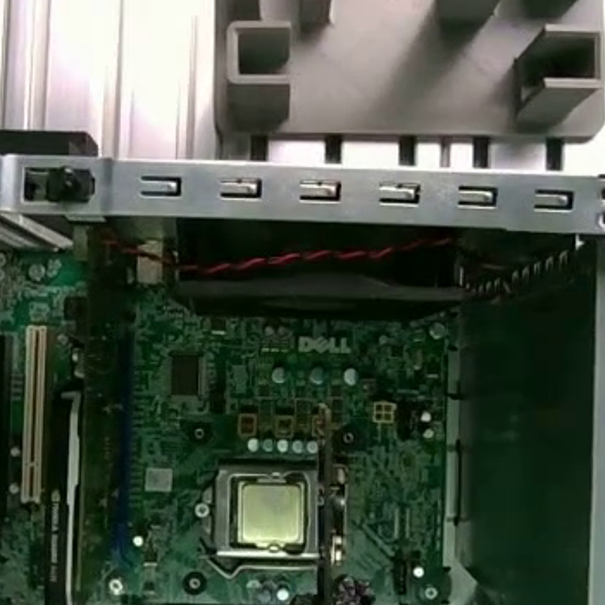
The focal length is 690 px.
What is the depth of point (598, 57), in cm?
32.1
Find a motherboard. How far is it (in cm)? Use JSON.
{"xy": [150, 442], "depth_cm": 34.4}
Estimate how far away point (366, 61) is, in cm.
35.8
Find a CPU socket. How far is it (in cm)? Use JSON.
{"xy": [264, 500], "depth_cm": 33.8}
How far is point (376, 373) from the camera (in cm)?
34.7
